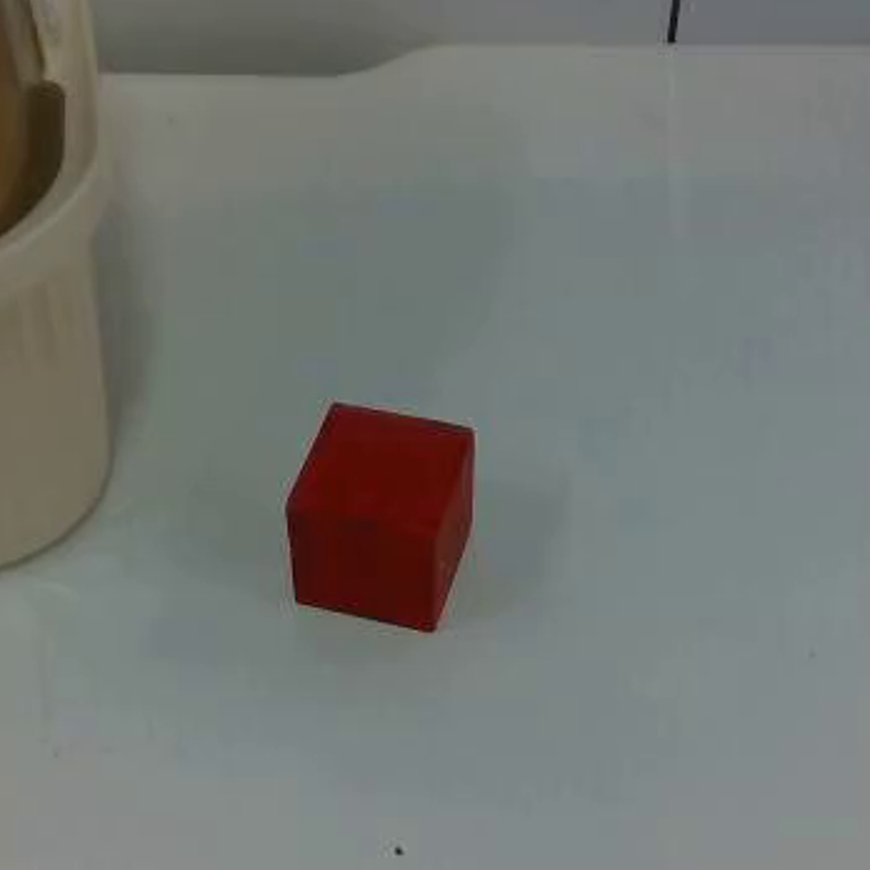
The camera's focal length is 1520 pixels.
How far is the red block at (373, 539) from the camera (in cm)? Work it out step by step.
Actual size: about 6.7 cm
Edge pixels: (357, 613), (401, 416)
Apparent size = sqrt((401 - 357)^2 + (613 - 416)^2) = 202 px
Distance = focal length * actual size / apparent size = 1520 * 6.7 / 202 = 50.4 cm
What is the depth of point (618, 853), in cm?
44.6
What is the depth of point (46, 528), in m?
0.52
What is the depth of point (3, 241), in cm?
42.1
